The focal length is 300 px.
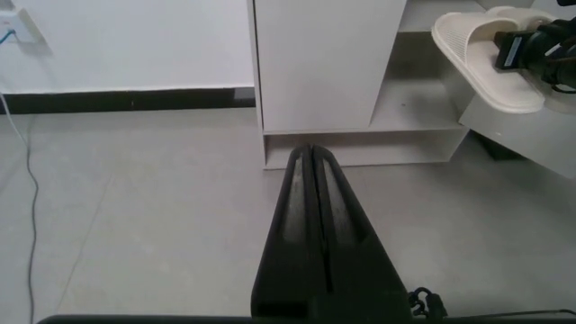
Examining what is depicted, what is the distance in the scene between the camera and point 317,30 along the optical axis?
0.52 metres

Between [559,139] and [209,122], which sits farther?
[209,122]

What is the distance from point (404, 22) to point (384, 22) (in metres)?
0.10

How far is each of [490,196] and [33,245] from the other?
1.15 metres

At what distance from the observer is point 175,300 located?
615 millimetres

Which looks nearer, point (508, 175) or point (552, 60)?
point (552, 60)

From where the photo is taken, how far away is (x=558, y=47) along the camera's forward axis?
1.085 ft

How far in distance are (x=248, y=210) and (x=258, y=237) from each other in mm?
78

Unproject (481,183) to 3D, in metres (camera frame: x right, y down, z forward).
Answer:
(0.545, 0.049, 0.809)

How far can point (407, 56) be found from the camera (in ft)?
2.78

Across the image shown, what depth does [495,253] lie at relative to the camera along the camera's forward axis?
2.259 ft

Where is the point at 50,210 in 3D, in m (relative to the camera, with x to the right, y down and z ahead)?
(-0.587, 0.112, 0.731)

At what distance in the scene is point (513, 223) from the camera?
735mm

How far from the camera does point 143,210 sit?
28.98 inches

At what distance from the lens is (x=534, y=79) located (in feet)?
1.24

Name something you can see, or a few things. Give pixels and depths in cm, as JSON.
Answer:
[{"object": "held slippers", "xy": [477, 54], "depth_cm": 41.7}]

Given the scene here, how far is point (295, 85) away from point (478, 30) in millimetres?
319
